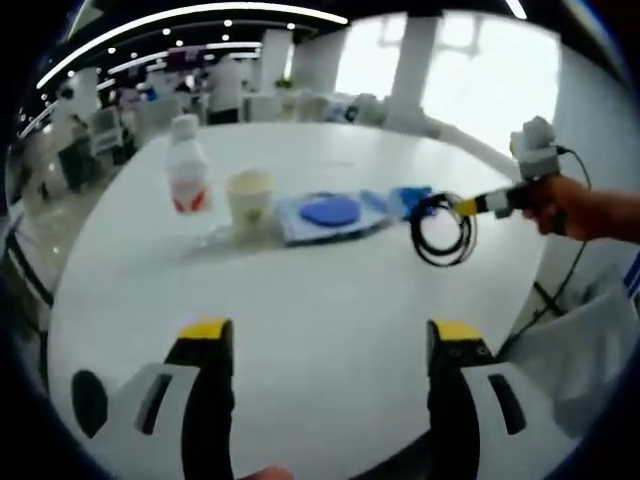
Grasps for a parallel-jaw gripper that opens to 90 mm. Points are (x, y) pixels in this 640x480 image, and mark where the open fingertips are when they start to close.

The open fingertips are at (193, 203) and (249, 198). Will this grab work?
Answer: No

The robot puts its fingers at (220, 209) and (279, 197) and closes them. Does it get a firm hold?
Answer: Yes

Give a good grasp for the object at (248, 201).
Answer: [[220, 203], [279, 199]]

